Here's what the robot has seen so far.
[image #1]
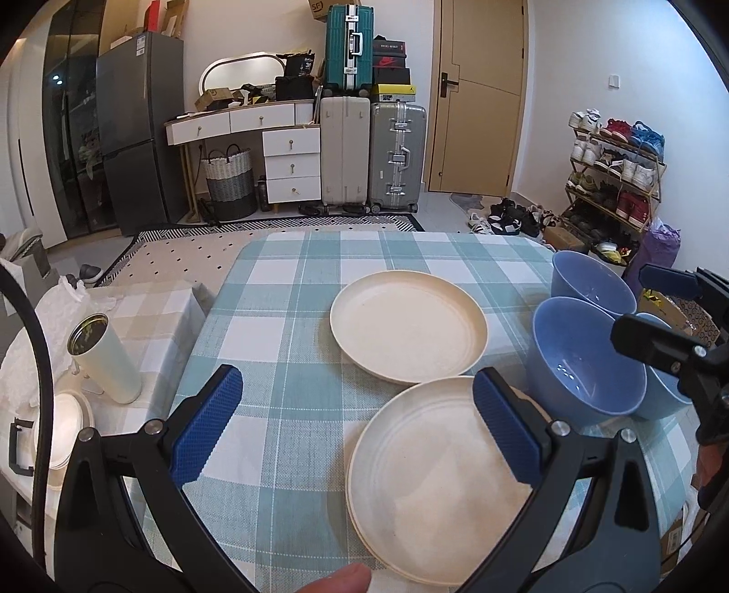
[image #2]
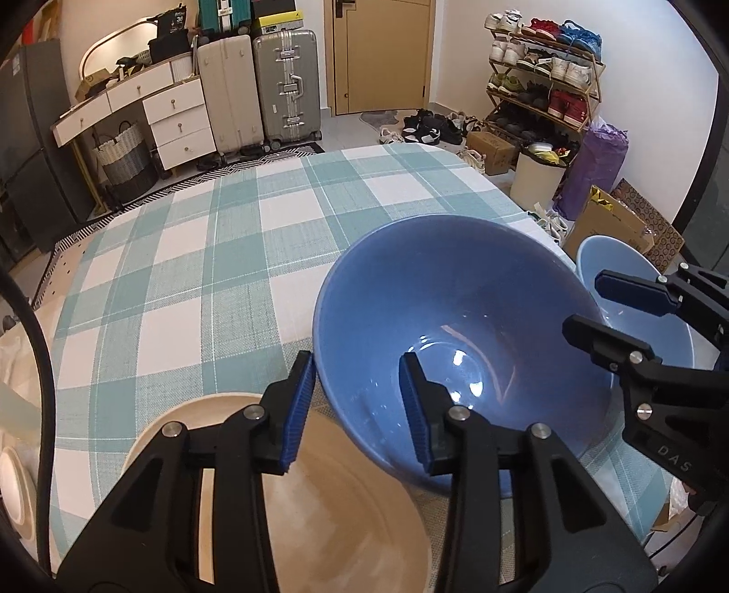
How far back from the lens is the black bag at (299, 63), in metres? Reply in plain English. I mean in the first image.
From the lens, the black bag at (299, 63) is about 1.4 m away.
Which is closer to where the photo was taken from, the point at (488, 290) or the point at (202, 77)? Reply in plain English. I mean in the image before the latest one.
Looking at the point at (488, 290) and the point at (202, 77), what sits nearer the lens is the point at (488, 290).
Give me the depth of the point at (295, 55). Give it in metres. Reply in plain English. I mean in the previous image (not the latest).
Seen from the camera, the point at (295, 55) lies at a depth of 1.3 m.
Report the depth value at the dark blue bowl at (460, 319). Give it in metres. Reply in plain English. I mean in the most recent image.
The dark blue bowl at (460, 319) sits 0.2 m from the camera.
